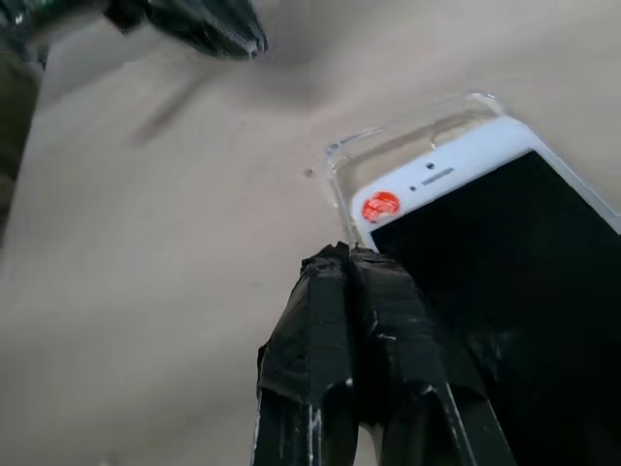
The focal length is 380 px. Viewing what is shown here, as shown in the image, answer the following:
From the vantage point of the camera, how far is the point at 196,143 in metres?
0.164

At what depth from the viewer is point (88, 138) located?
0.195m

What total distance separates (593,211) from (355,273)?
0.071m

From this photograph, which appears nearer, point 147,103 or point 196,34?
point 196,34

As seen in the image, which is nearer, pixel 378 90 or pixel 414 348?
pixel 414 348

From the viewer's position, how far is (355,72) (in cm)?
15.4

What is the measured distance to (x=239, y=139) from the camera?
15.6 centimetres

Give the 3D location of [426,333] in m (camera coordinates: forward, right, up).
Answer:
(0.060, 0.019, -0.016)

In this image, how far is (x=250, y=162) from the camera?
148 millimetres

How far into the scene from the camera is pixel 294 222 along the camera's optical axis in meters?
0.130

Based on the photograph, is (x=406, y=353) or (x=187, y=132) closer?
(x=406, y=353)

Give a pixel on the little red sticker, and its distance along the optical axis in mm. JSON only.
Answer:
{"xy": [380, 206], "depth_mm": 123}

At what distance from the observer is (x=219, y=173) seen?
0.496 ft

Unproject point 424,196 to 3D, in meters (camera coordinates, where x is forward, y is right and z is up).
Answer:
(0.120, 0.037, 0.011)

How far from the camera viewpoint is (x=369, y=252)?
0.100 metres

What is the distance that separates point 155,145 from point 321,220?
9.3 centimetres

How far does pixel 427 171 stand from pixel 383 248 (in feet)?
0.098

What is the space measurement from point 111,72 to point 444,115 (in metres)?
0.186
